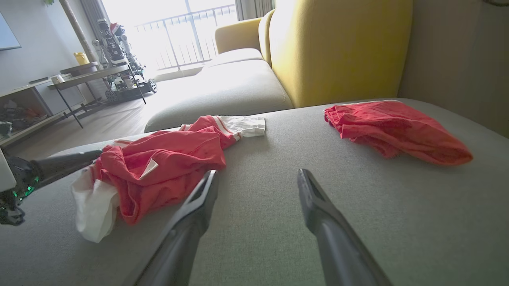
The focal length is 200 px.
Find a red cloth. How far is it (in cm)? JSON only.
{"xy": [382, 124], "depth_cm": 26.0}
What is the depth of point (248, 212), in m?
0.239
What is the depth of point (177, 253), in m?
0.067
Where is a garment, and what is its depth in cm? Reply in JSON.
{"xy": [154, 167], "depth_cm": 24.1}
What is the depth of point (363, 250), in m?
0.062
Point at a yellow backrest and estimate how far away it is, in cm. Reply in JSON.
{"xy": [338, 39], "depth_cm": 53.3}
